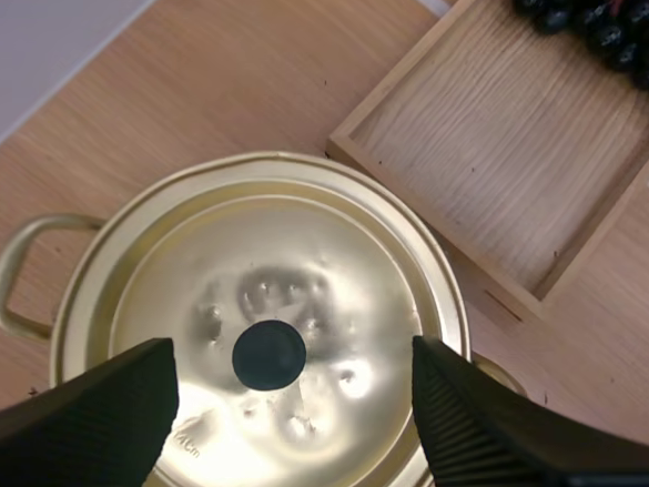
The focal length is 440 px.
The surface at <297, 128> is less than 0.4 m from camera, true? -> Yes.
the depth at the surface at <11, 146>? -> Maybe 0.258 m.
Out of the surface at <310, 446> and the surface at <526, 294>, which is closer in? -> The surface at <310, 446> is closer to the camera.
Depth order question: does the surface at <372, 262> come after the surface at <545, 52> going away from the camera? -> No.
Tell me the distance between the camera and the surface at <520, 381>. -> I'd estimate 0.256 m.
